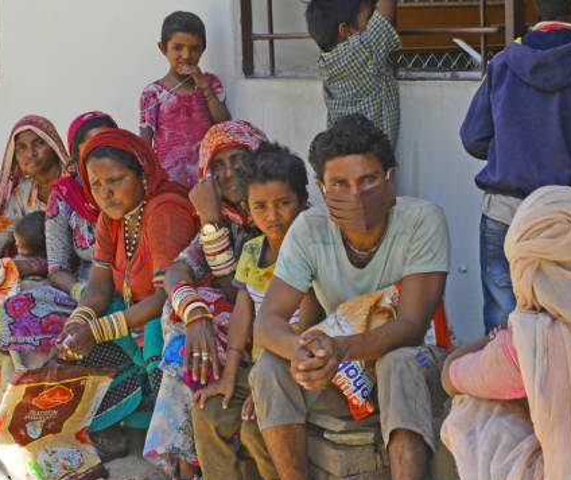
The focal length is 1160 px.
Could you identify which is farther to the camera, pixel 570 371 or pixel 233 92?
pixel 233 92

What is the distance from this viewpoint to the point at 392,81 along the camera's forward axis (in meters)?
4.77

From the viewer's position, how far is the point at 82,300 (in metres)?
5.28

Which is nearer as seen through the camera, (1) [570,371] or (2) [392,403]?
(1) [570,371]

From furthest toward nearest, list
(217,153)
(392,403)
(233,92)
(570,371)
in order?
(233,92) → (217,153) → (392,403) → (570,371)

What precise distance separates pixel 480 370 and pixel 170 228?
2148 millimetres

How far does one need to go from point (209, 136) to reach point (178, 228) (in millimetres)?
419

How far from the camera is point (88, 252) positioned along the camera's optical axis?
5.72m

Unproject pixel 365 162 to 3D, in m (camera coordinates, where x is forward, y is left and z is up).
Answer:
(3.95, -0.27, 0.26)

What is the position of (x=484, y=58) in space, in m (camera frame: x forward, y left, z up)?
(4.56, -0.78, 0.71)

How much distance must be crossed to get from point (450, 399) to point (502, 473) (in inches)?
41.9

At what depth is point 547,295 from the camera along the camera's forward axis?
118 inches

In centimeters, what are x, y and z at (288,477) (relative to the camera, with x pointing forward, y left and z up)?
(399, -1, -82)

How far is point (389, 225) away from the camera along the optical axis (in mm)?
4054

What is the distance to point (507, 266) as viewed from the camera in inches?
163

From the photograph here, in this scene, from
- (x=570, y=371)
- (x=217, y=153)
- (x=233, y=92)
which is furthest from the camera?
(x=233, y=92)

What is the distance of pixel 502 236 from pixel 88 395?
2159 mm

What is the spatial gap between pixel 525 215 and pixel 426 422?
96cm

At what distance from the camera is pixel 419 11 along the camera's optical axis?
675 cm

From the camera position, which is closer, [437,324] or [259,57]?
[437,324]

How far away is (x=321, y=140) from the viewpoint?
402cm

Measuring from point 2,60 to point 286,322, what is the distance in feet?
15.7

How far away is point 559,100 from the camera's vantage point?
3910mm
